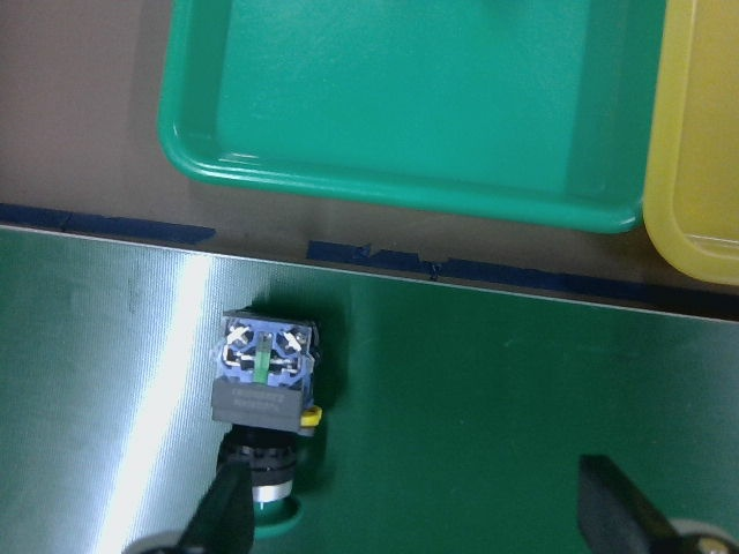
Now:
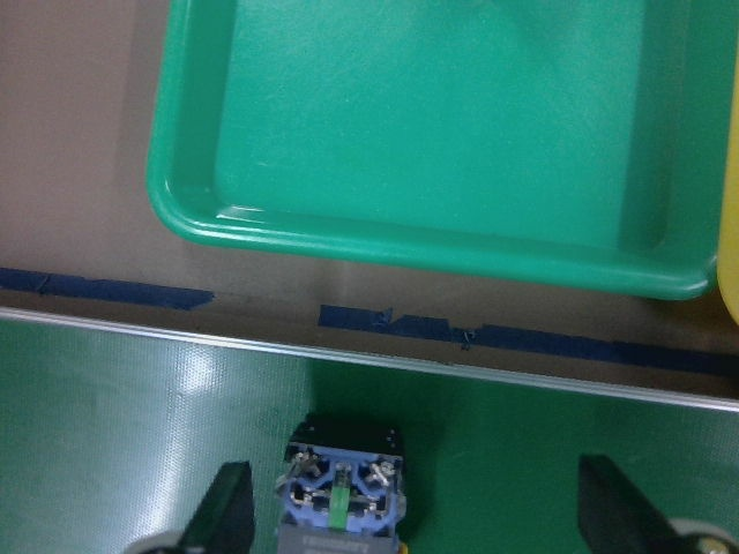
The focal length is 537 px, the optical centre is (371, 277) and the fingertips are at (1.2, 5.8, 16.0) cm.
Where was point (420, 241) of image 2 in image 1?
[395, 183]
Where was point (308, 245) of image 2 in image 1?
[298, 184]
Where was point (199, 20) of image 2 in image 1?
out of view
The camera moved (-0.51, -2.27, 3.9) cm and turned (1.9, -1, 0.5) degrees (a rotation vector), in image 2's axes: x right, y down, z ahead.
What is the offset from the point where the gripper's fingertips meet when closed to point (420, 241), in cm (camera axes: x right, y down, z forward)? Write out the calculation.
Match in image 1: (395, 183)
Lens distortion: small
Without the rotation = (395, 183) rotated by (-1.9, 1, -0.5) degrees = (404, 201)
Shift in y = 201 - 241 = -40 px
Pixels from centre = 201 - 277 = -76 px
Depth = (focal length * move down - pixels from centre * move ahead) / shift = (537 * (-2.27) - (-76) * 3.9) / (-40) = (-1218.99 - (-296.4)) / (-40) = -922.59 / (-40) = 23.1 cm
Right of the camera = (x - centre x) * depth / focal length = (420 - 371) * 23.1 / 537 = 2.1 cm
Down from the camera = (y - centre y) * depth / focal length = (241 - 277) * 23.1 / 537 = -1.5 cm
From the fingertips = (right, down, depth) - fingertips = (2.1, -1.5, 23.1) - (1.2, 5.8, 16.0) = (0.9, -7.3, 7.1) cm
Is that point where the fingertips would close? no
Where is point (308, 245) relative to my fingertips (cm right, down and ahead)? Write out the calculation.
Match in image 1: (298, 184)
Lens distortion: small
Without the rotation = (298, 184) rotated by (-1.9, 1, -0.5) degrees = (307, 203)
Shift in y = 203 - 245 = -42 px
Pixels from centre = 203 - 277 = -74 px
Depth = (focal length * move down - pixels from centre * move ahead) / shift = (537 * (-2.27) - (-74) * 3.9) / (-42) = (-1218.99 - (-288.6)) / (-42) = -930.39 / (-42) = 22.2 cm
Right of the camera = (x - centre x) * depth / focal length = (308 - 371) * 22.2 / 537 = -2.6 cm
Down from the camera = (y - centre y) * depth / focal length = (245 - 277) * 22.2 / 537 = -1.3 cm
From the fingertips = (right, down, depth) - fingertips = (-2.6, -1.3, 22.2) - (1.2, 5.8, 16.0) = (-3.8, -7.1, 6.2) cm
Is that point where the fingertips would close? no
